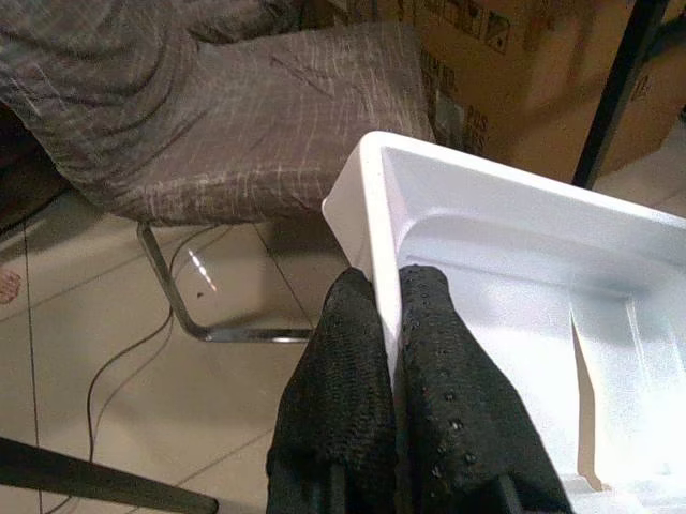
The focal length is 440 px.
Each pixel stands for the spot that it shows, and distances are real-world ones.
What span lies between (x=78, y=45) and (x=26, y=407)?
2.223 ft

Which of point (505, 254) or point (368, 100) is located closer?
point (505, 254)

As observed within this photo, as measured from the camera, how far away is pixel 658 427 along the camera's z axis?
0.499 feet

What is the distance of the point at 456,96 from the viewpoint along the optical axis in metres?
0.836

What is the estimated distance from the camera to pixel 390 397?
0.062m

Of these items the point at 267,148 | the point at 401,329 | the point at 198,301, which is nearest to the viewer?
the point at 401,329

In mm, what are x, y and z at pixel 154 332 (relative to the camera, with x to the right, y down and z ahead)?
(-382, 152, 880)

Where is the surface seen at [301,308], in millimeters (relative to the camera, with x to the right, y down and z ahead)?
(-87, 104, 876)

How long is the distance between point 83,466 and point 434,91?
838mm

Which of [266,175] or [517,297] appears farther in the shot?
[266,175]

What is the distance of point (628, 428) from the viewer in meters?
0.144

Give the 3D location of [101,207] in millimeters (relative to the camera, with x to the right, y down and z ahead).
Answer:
(-315, -65, 564)

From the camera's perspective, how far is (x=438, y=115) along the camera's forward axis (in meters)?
0.913

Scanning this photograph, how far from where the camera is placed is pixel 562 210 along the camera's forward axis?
0.130 meters

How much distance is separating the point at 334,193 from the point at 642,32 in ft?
1.671

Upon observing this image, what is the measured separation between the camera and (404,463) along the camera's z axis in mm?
67

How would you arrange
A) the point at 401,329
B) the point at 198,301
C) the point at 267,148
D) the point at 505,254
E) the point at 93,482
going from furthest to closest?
the point at 198,301, the point at 267,148, the point at 93,482, the point at 505,254, the point at 401,329

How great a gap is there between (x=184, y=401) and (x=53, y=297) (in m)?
0.421

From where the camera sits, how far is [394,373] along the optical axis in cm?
7.3

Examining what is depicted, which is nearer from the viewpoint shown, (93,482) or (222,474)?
(93,482)

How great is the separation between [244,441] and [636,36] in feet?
2.559

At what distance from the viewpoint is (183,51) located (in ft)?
2.306

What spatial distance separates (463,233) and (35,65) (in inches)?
20.68
